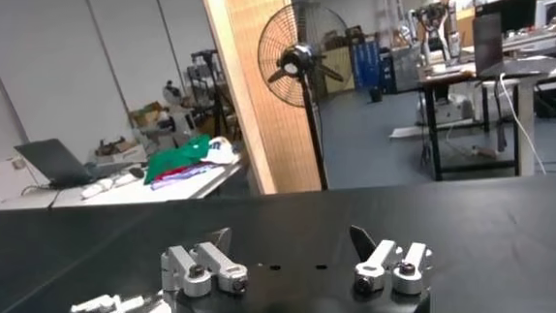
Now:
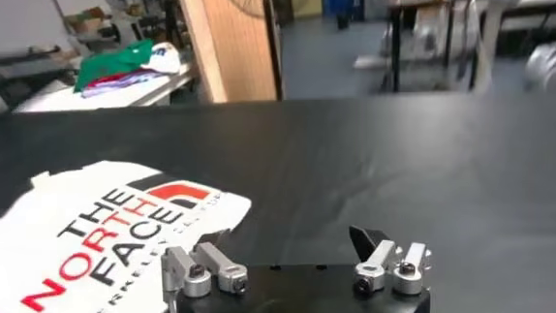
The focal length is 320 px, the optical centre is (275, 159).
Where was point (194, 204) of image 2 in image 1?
hidden
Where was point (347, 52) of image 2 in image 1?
[382, 124]
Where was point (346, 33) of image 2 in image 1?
[379, 105]
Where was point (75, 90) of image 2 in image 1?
[145, 183]
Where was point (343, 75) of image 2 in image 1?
[381, 146]
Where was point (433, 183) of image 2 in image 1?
[481, 273]
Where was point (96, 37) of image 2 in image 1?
[155, 128]
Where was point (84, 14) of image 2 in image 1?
[146, 108]
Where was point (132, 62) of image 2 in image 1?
[193, 156]
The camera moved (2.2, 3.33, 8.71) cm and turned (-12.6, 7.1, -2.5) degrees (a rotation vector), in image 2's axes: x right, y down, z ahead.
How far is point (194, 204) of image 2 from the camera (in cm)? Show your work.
In image 1: hidden, so can't triangulate
Estimated depth ≈ 38.7 cm
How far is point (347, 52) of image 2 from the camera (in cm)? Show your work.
In image 1: (382, 124)
Lens distortion: small
Corrected for the turn = (382, 124) rotated by (12.6, -7.1, 2.5) degrees = (346, 56)
Disparity in y = 56 - 52 = 4 px, too small to triangulate
Estimated depth ≈ 408.8 cm
